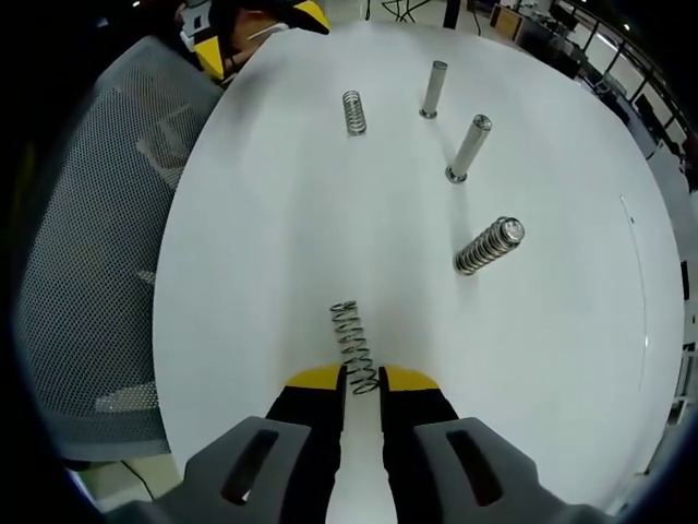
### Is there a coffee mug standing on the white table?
No, there isn't.

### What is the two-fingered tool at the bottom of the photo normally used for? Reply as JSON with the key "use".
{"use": "gripping and picking up objects"}

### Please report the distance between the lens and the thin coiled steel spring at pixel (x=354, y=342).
about 12.8 cm

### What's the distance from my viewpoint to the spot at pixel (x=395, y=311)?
about 13.2 cm

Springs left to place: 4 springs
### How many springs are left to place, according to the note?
4 springs

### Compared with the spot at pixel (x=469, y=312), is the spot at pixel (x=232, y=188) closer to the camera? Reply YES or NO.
NO

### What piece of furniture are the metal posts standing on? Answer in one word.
Table

